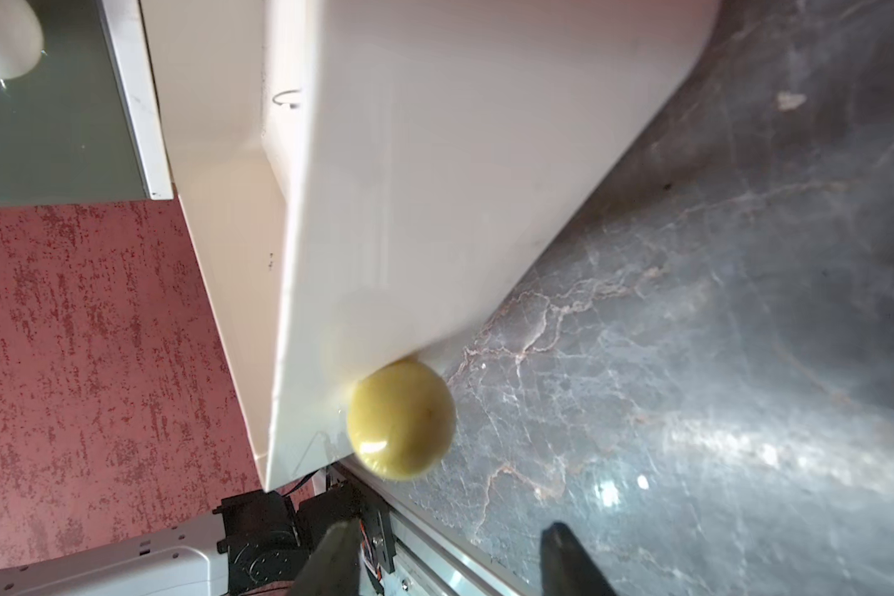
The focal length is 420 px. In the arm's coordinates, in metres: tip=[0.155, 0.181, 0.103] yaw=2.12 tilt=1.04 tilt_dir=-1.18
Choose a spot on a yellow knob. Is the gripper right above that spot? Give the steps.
Yellow knob: pixel (402, 405)
Where the gripper would land: (694, 422)
Gap right in the picture ~ -0.019 m
Gap up in the picture ~ 0.025 m
Picture right, in the arm's axes = (cos(yaw), sin(yaw)) = (cos(2.12), sin(2.12)) = (-0.522, 0.853)
Picture up, in the arm's axes = (-sin(yaw), cos(yaw)) = (-0.853, -0.522)
Move = gap right * picture right + gap up * picture up = -0.019 * (-0.522, 0.853) + 0.025 * (-0.853, -0.522) = (-0.011, -0.029) m
Target = tip + move = (0.155, 0.181) + (-0.011, -0.029) = (0.144, 0.152) m
Length of the move = sqrt((-0.011)**2 + (-0.029)**2) = 0.031 m
Lined up (within 0.02 m)? 0.031 >= 0.02, so no
